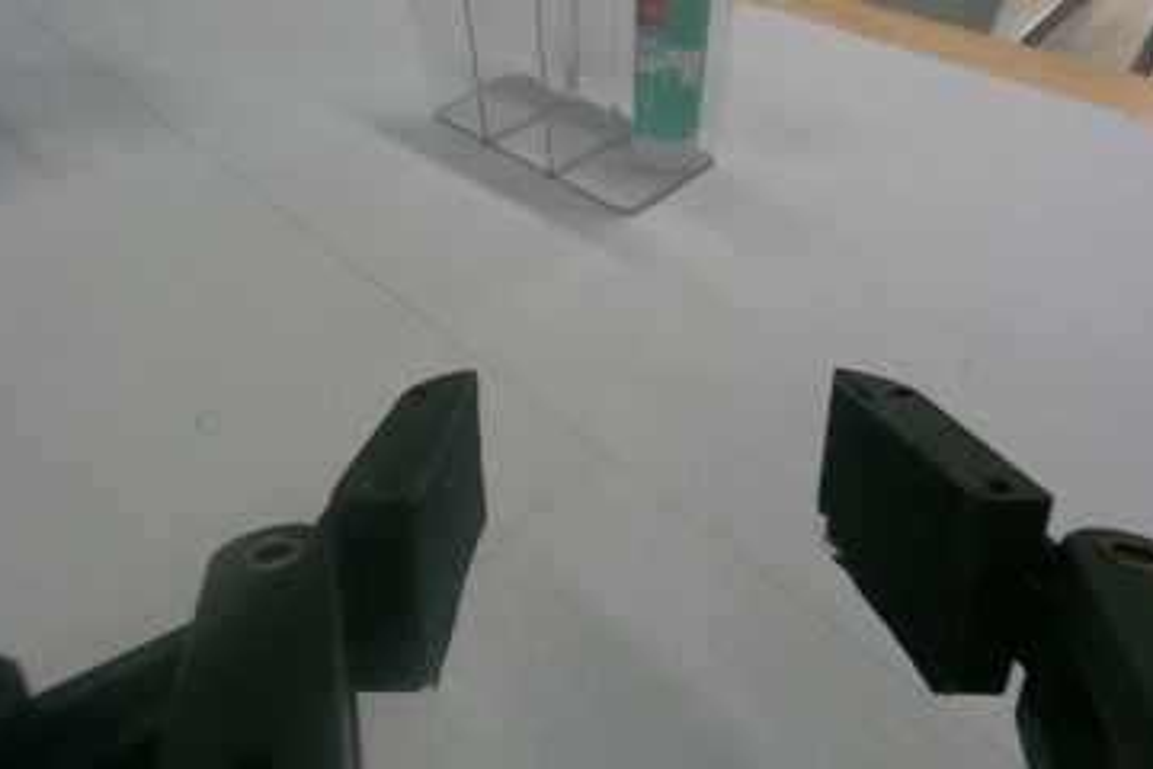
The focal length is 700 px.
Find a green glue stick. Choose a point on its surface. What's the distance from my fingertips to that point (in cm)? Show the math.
Where the fingertips would meet: at (645, 437), depth ≈ 11.2 cm
Green glue stick: at (661, 56), depth ≈ 24.9 cm
Forward = object depth - fingertip depth = 24.9 - 11.2 = 13.7 cm
Right of the fingertips ≈ 1.7 cm
Down from the fingertips ≈ -12.7 cm
Straight-line distance = sqrt(forward^2 + right^2 + down^2) = sqrt(13.7^2 + 1.7^2 + (-12.7)^2) = 18.8 cm
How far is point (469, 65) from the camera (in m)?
0.29
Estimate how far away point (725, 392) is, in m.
0.21
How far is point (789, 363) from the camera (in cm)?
21.5
